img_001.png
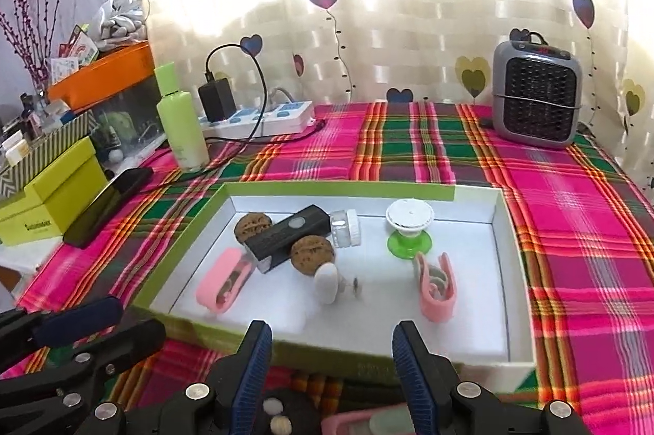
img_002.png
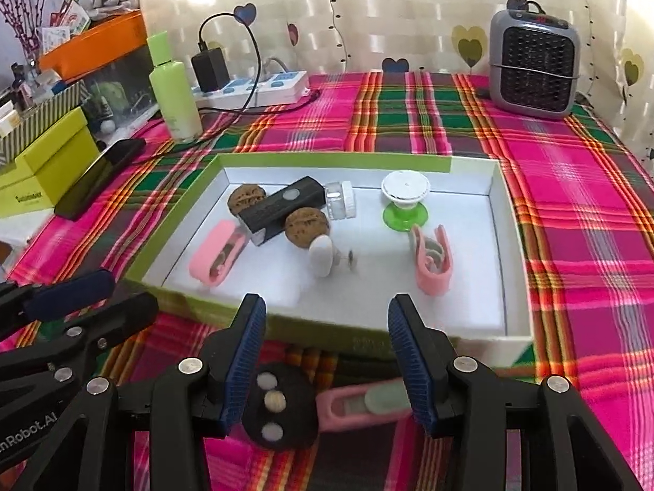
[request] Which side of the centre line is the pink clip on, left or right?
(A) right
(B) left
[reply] B
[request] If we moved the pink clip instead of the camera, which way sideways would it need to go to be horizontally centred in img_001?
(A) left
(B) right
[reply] B
